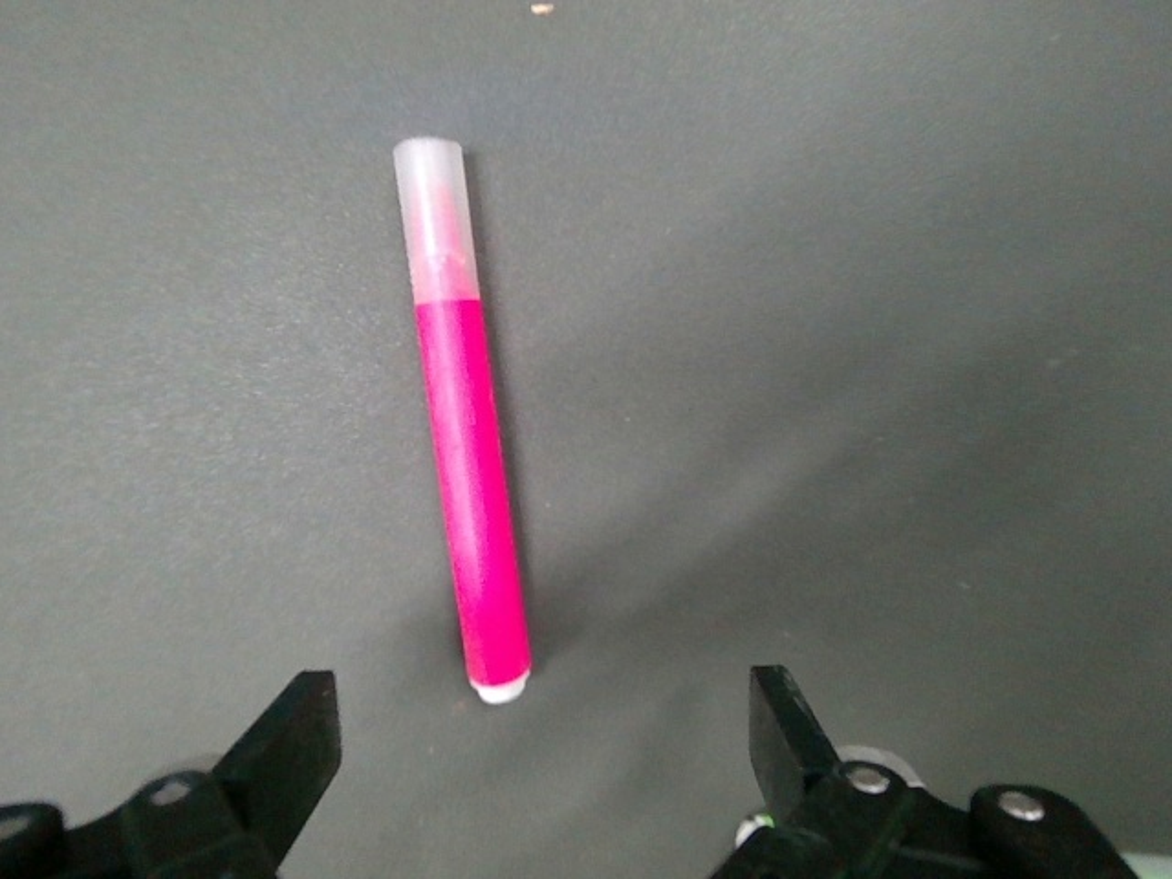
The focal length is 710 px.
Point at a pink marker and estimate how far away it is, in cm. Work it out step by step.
Pixel: (429, 165)
Edge pixels: (425, 139), (502, 701)
Size in the image = sqrt((502 - 425)**2 + (701 - 139)**2) = 567 px
Actual size ~ 13.7 cm
Depth = focal length * actual size / size in the image = 710 * 13.7 / 567 = 17.2 cm
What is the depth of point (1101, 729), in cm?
19.3
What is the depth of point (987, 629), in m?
0.188
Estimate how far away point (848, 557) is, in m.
0.184
